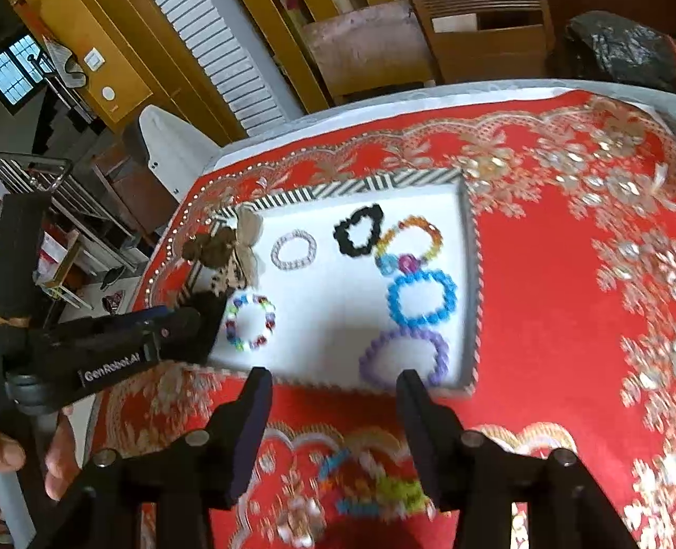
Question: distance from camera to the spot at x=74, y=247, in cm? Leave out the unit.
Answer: 192.3

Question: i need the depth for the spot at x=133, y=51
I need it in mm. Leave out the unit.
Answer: 758

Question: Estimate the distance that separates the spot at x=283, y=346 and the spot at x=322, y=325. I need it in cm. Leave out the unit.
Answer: 4.5

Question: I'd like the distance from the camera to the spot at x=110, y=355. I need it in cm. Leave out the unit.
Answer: 12.1

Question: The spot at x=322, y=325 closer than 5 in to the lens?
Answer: No

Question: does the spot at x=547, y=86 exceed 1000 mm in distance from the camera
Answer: No

